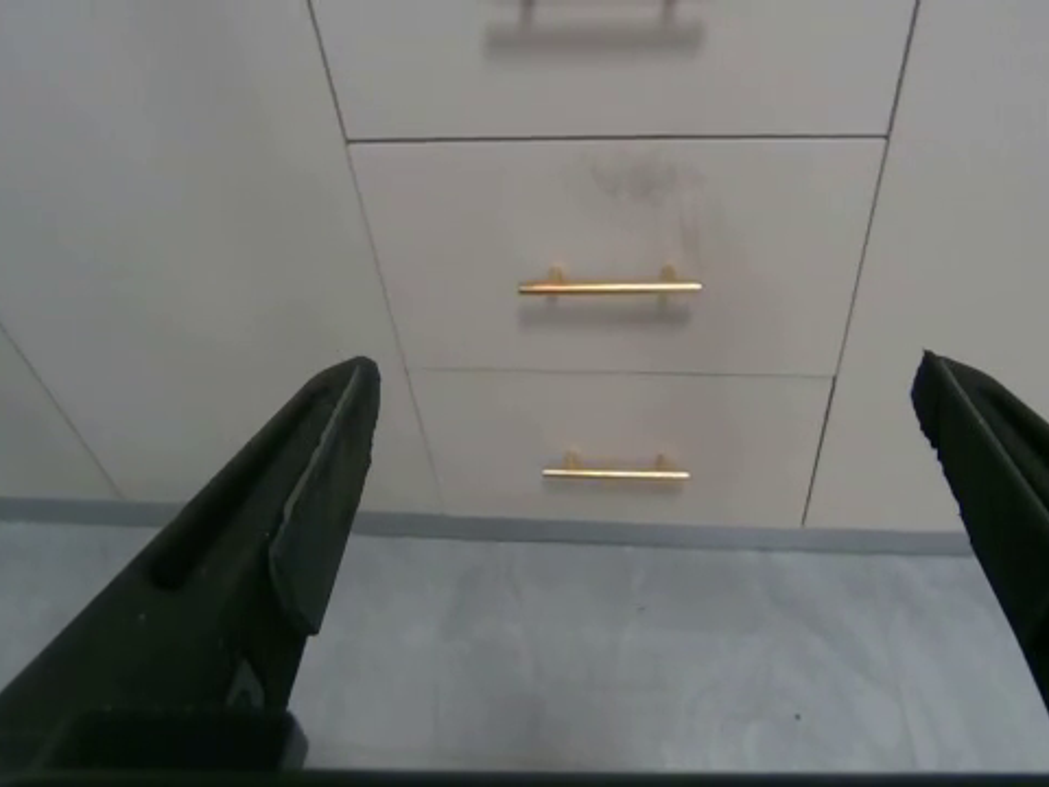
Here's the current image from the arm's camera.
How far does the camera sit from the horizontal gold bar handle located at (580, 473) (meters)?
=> Looks like 0.705 meters.
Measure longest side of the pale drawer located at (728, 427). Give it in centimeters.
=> Somewhere around 38.6 centimeters.
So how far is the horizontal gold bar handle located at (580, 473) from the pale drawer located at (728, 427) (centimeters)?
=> Somewhere around 15.2 centimeters.
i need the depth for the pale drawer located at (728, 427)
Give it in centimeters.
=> I'd say 67.5 centimeters.
